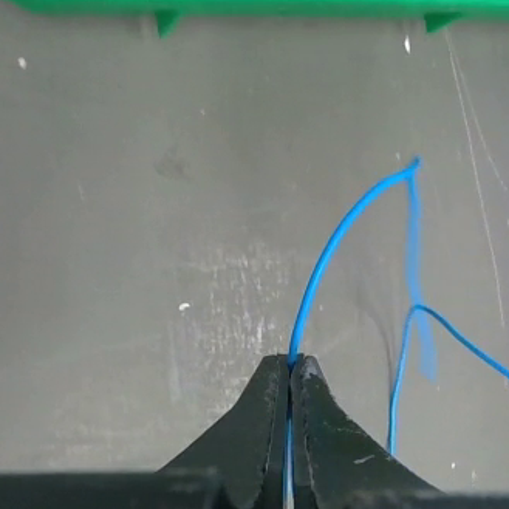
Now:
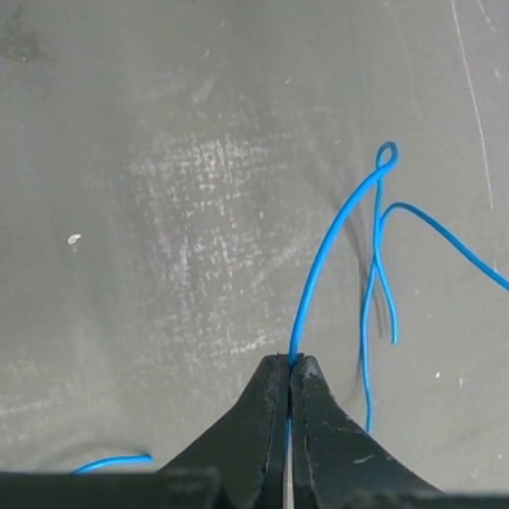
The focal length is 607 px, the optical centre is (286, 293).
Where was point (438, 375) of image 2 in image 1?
[454, 465]
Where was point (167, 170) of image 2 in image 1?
[256, 265]
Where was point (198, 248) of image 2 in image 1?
[271, 326]
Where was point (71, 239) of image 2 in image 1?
[182, 306]
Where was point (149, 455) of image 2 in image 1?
hidden
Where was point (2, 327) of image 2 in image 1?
[122, 365]
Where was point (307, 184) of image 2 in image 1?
[357, 289]
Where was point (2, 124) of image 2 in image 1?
[150, 219]
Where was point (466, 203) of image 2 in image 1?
[482, 320]
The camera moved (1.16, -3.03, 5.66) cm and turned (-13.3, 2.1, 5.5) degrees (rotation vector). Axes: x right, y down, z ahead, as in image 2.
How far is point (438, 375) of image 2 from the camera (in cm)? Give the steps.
Same point in image 1: (454, 465)
Lens distortion: small
Corrected for the turn = (454, 465) rotated by (13.3, -2.1, -5.5) degrees = (433, 304)
Disparity in y = 304 − 375 = -71 px
Pixels from centre = 304 − 293 = 11 px
Depth = (focal length × move down − pixels from centre × move ahead) / disparity = (607 × (-3.03) − 11 × 5.66) / (-71) = (-1839.21 − 62.26) / (-71) = -1901.47 / (-71) = 26.8 cm
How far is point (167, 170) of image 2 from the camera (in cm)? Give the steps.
Same point in image 1: (256, 265)
Lens distortion: small
Corrected for the turn = (256, 265) rotated by (13.3, -2.1, -5.5) degrees = (222, 124)
Disparity in x = 222 − 167 = 55 px
Pixels from centre = 222 − 286 = -64 px
Depth = (focal length × move right − pixels from centre × move ahead) / disparity = (607 × 1.16 − (-64) × 5.66) / 55 = (704.12 − (-362.24)) / 55 = 1066.36 / 55 = 19.4 cm
